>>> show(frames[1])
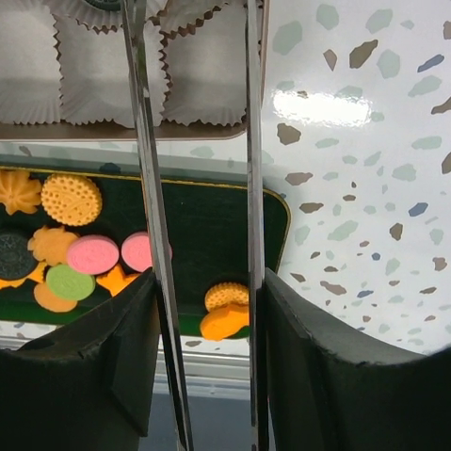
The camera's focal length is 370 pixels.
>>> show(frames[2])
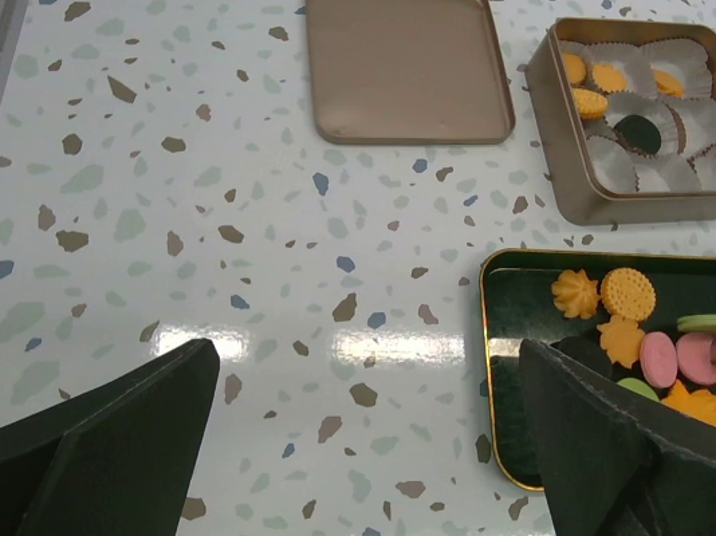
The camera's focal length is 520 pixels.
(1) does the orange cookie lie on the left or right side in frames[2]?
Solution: right
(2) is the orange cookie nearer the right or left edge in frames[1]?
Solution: left
